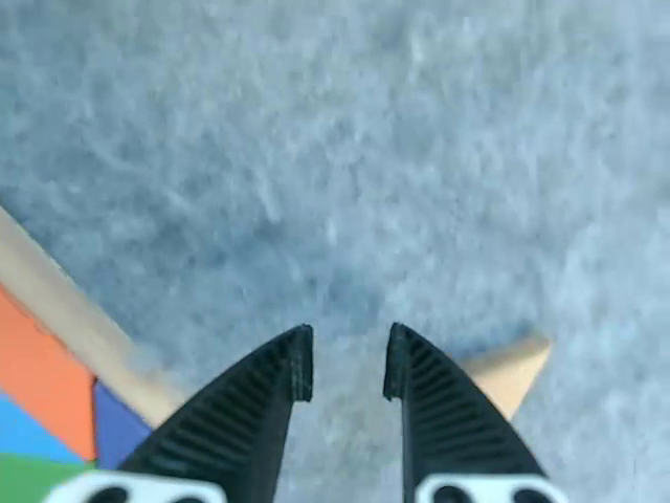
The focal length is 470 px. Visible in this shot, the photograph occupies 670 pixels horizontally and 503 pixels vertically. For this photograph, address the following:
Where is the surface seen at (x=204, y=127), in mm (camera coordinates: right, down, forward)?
(-34, -29, 111)

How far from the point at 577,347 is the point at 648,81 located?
6.9 centimetres

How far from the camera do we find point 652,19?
9.9 cm

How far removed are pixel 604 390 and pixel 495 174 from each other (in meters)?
0.073

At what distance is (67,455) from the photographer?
0.460ft

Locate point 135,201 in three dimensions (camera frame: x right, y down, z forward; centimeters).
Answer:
(-5.3, -1.3, 11.8)

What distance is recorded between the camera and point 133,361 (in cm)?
13.0

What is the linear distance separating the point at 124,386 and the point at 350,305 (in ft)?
0.217

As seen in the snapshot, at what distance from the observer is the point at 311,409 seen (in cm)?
14.2

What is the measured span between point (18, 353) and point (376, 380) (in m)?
0.098

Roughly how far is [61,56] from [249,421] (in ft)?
0.298

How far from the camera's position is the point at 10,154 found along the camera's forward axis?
0.115 metres

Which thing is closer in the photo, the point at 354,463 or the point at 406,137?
the point at 406,137

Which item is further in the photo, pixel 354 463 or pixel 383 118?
pixel 354 463

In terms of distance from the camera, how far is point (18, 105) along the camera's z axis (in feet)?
0.364

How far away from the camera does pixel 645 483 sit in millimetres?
149

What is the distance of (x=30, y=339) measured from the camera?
0.125 m

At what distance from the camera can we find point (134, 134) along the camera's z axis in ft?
0.369

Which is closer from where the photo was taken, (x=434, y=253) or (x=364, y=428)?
(x=434, y=253)

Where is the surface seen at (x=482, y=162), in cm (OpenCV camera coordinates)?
(3.2, -2.1, 11.2)
